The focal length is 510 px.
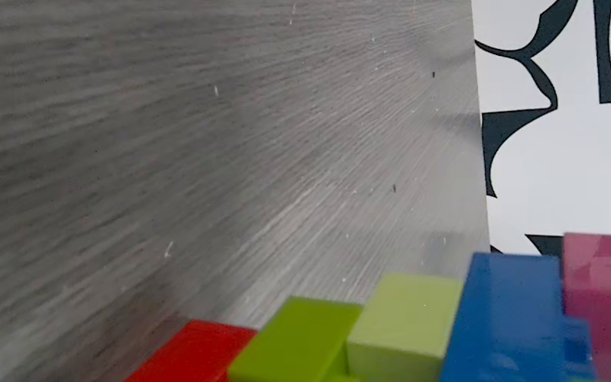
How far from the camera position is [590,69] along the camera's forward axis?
25.64 inches

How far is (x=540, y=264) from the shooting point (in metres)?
0.122

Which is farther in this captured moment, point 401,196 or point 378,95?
point 401,196

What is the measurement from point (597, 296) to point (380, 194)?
15.1cm

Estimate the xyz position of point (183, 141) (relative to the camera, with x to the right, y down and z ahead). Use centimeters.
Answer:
(-2.8, -1.1, 11.1)

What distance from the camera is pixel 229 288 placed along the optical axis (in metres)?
0.130

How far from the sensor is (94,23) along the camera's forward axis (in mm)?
85

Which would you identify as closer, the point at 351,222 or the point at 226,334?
the point at 226,334

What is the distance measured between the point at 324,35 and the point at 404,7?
5.87 inches

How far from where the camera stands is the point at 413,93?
1.112 feet

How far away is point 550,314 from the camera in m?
0.104

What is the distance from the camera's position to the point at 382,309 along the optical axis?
10.6 centimetres

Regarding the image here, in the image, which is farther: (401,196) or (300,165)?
(401,196)

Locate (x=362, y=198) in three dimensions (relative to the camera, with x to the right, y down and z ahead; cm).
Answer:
(2.3, 0.3, 23.1)

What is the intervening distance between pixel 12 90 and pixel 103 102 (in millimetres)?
19

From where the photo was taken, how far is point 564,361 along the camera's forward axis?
0.092 metres

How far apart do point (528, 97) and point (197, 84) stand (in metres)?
0.639

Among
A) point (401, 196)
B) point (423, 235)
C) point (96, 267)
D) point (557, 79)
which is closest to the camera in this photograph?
point (96, 267)

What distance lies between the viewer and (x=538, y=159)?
27.34 inches

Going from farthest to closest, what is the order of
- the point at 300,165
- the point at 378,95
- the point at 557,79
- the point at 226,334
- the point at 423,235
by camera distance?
the point at 557,79
the point at 423,235
the point at 378,95
the point at 300,165
the point at 226,334

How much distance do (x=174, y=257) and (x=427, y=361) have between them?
0.053 metres

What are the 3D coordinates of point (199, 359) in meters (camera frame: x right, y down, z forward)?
(-0.021, 0.031, 0.100)

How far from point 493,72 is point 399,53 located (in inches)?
16.37
